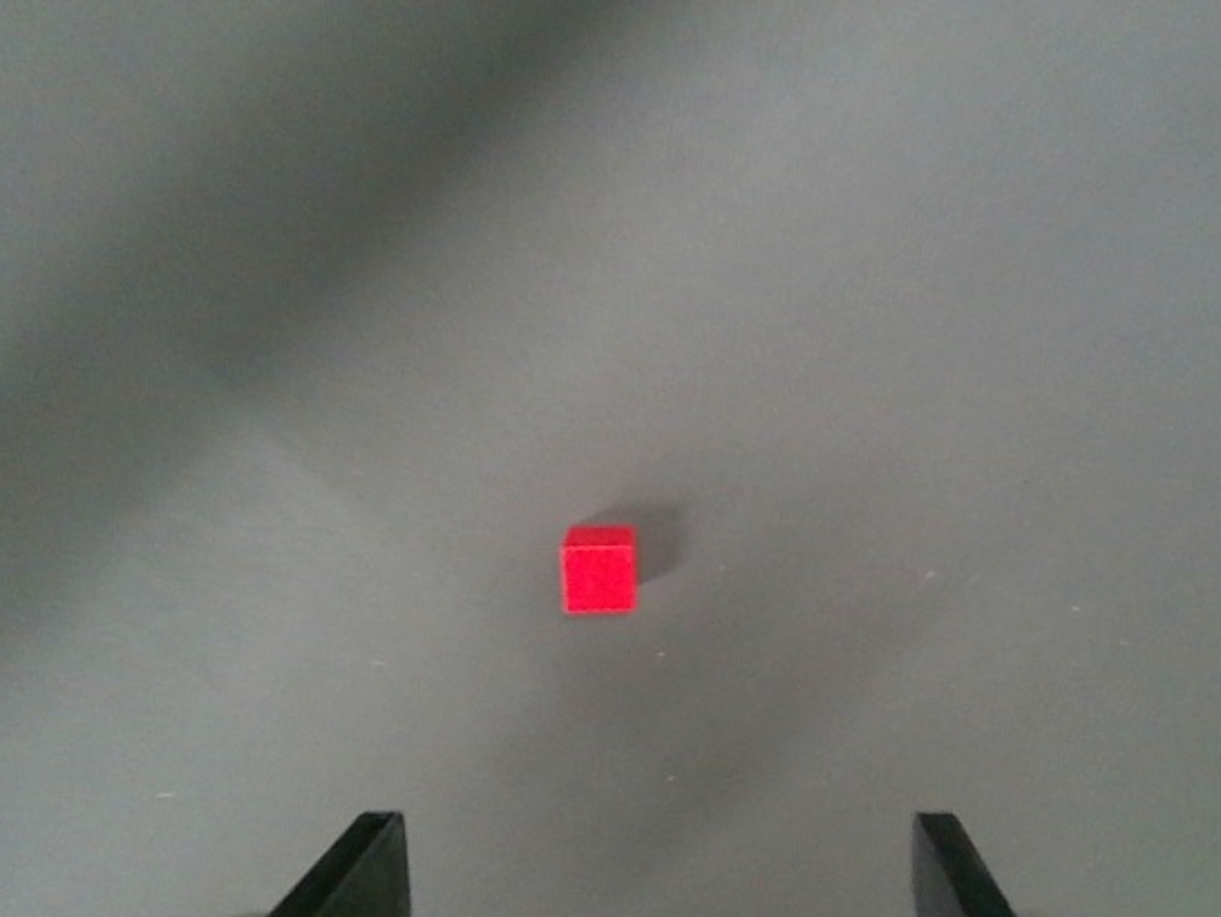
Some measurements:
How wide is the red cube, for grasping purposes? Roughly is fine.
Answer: 4 centimetres, roughly.
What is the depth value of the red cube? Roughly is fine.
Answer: I'd estimate 43 centimetres.
